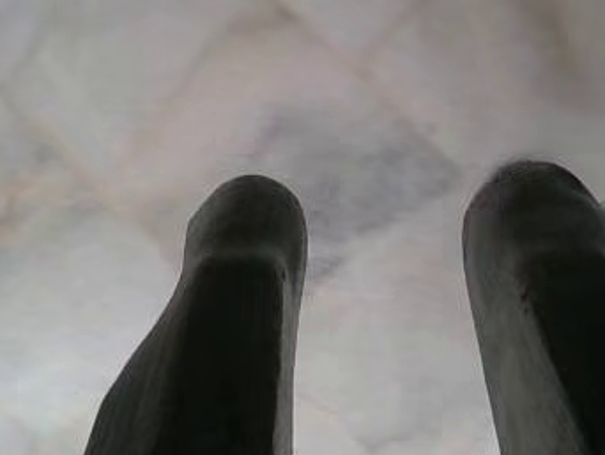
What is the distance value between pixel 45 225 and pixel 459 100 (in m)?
0.391

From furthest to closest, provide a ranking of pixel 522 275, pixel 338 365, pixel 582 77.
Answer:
pixel 338 365, pixel 582 77, pixel 522 275

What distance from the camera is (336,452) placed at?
0.660 meters

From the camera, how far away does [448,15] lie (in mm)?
608

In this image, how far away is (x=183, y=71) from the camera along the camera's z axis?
652mm

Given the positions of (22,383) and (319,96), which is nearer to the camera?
(319,96)

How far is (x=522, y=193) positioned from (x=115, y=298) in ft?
2.065

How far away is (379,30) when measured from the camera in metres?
0.619

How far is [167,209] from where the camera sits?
0.666 m

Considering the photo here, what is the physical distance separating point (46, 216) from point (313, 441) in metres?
0.316

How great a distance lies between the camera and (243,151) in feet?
2.129

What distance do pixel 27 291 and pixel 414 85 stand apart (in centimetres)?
40.1

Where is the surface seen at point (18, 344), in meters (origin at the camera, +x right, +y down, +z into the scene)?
(-0.263, 0.108, 0.707)

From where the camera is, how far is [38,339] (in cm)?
70.2

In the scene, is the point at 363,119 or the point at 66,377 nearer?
the point at 363,119

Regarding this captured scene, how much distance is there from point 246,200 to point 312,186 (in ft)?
1.803

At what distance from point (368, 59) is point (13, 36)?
1.092 ft

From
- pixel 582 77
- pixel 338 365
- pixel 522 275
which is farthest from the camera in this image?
pixel 338 365

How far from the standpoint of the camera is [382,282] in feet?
2.097

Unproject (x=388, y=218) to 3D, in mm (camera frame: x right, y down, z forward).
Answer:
(74, -8, 633)

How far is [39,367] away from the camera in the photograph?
70.5cm

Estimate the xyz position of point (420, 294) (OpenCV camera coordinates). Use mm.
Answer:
(102, 57, 635)

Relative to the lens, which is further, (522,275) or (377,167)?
(377,167)
